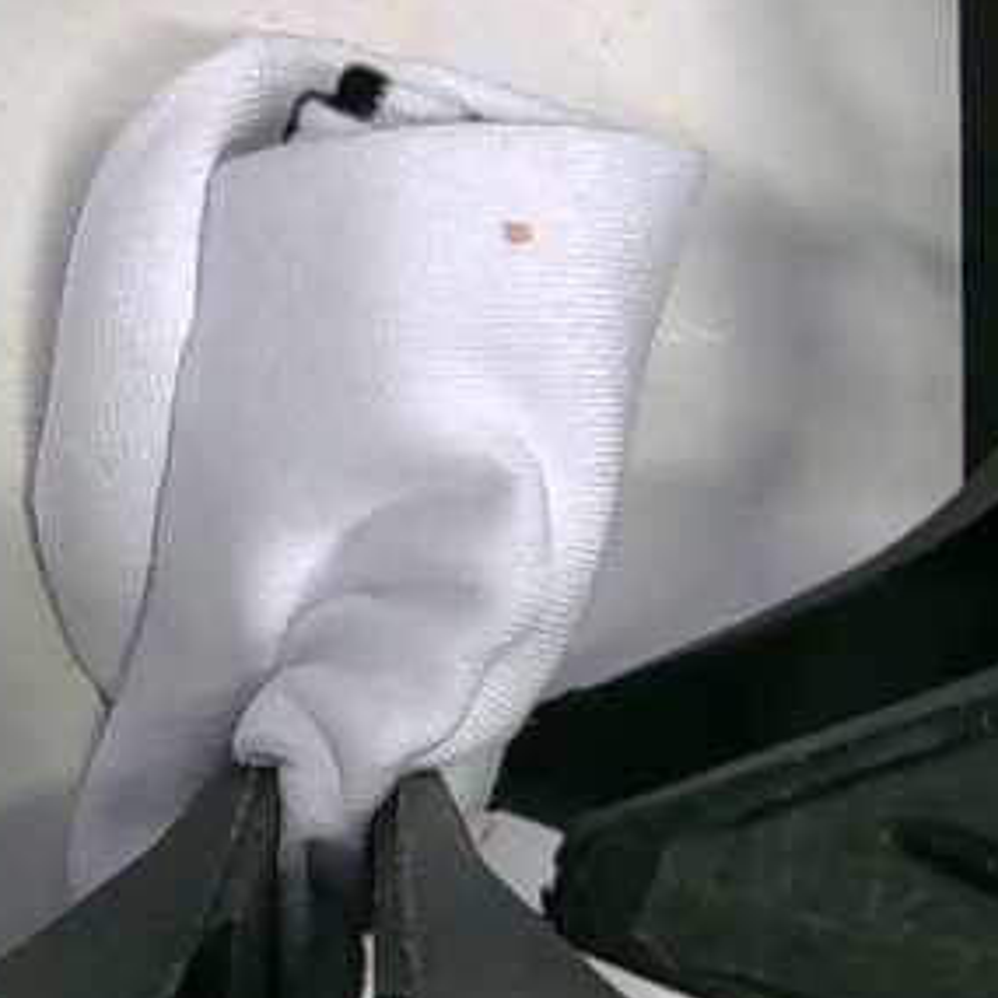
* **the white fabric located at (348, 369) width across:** 5.9 cm
